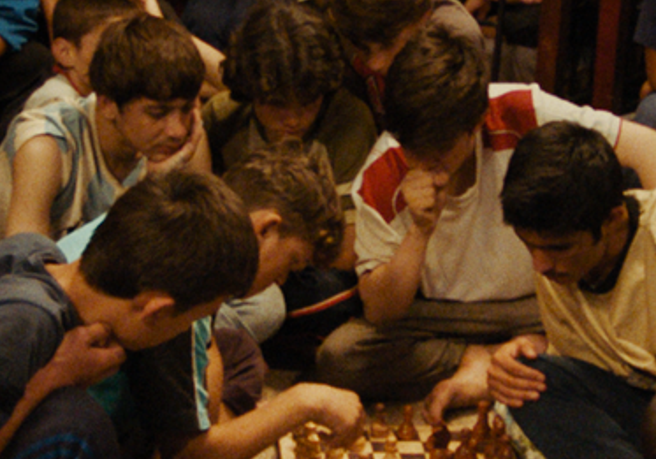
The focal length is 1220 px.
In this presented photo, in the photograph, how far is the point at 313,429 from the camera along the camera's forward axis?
292cm

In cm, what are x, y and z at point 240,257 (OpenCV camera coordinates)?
(-15, 5, 211)

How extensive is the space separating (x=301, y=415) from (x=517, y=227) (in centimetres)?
59

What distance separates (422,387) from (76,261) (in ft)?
4.23

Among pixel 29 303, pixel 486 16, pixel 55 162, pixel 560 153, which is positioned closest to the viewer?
pixel 29 303

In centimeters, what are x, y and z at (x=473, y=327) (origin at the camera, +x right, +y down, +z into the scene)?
(38, 26, 322)

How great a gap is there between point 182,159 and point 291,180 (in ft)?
2.32

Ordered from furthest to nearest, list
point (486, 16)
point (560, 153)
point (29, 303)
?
point (486, 16), point (560, 153), point (29, 303)

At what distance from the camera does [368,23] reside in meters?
3.36

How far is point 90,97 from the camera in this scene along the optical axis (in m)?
3.14

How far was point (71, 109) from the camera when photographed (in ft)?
9.93

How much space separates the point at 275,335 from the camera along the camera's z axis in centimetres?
340

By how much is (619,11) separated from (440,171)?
1476mm

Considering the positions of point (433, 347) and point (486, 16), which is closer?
point (433, 347)

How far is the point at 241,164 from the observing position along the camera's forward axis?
104 inches

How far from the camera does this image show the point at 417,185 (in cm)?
290

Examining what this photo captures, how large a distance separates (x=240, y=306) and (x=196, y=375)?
86cm

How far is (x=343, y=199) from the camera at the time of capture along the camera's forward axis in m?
3.34

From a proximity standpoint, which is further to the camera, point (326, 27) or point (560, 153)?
point (326, 27)

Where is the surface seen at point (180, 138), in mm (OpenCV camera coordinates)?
(-364, -226, 3014)

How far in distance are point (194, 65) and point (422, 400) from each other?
3.51ft

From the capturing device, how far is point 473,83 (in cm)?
289
